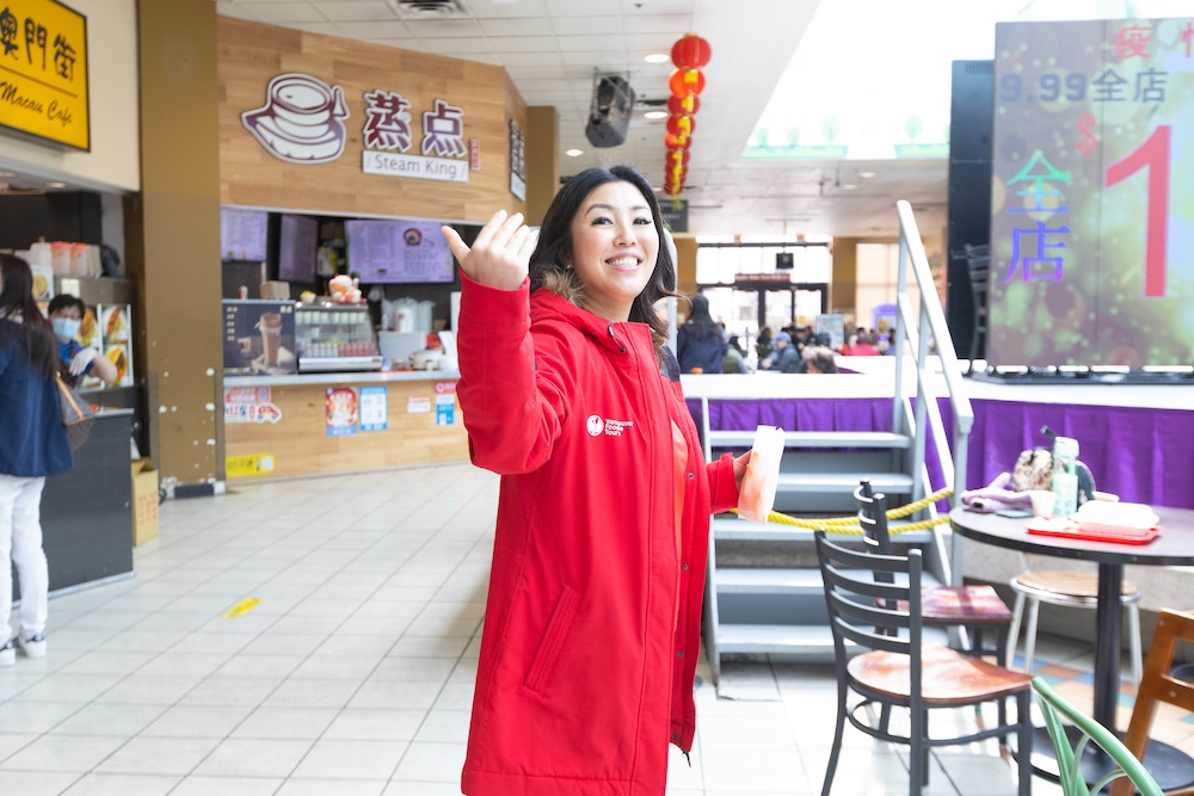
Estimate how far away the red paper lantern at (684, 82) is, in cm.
875.0
